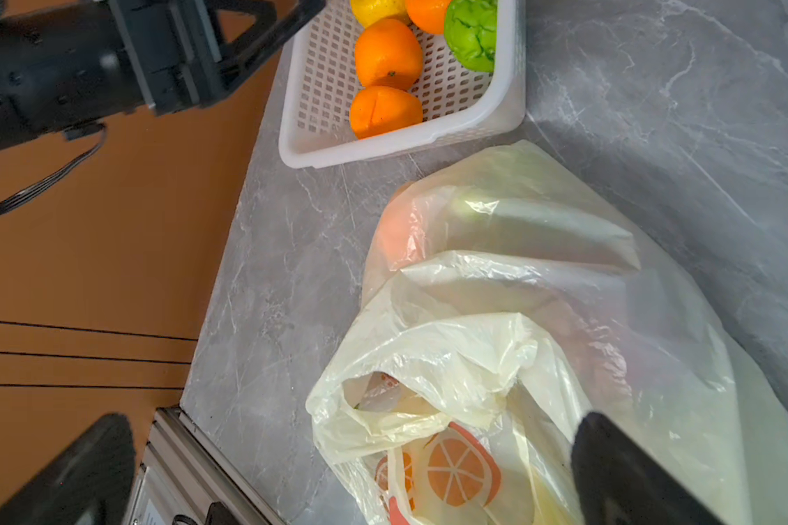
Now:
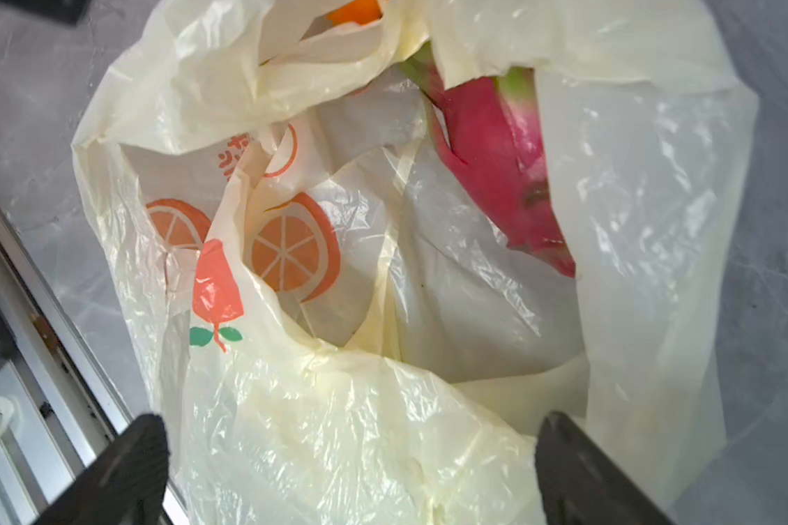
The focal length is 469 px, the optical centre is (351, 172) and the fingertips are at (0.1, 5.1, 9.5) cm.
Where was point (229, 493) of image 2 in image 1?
out of view
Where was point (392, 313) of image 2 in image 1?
[548, 499]
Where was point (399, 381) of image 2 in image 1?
out of view
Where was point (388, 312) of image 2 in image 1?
[544, 499]
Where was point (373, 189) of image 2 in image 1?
[495, 396]
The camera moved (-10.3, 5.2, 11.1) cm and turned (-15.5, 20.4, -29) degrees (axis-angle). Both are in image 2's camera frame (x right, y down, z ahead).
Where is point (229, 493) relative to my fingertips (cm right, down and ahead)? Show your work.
Match in image 1: out of view, so can't triangulate
Depth ≈ 21.3 cm
Right of the camera ≈ -5.5 cm
Down from the camera ≈ 13.6 cm
Offset = (right, down, depth) - fingertips = (-5.5, 13.6, 21.3) - (0.1, 5.1, 9.5) = (-5.6, 8.5, 11.8) cm
Between the fingers? no
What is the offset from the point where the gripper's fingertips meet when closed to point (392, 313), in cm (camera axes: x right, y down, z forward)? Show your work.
Match in image 1: (548, 499)
Lens distortion: small, but non-square pixels can throw off triangulation
Depth ≈ 26.2 cm
Right of the camera ≈ 2.3 cm
Down from the camera ≈ 7.4 cm
Offset = (right, down, depth) - fingertips = (2.3, 7.4, 26.2) - (0.1, 5.1, 9.5) = (2.2, 2.3, 16.7) cm
Between the fingers? no
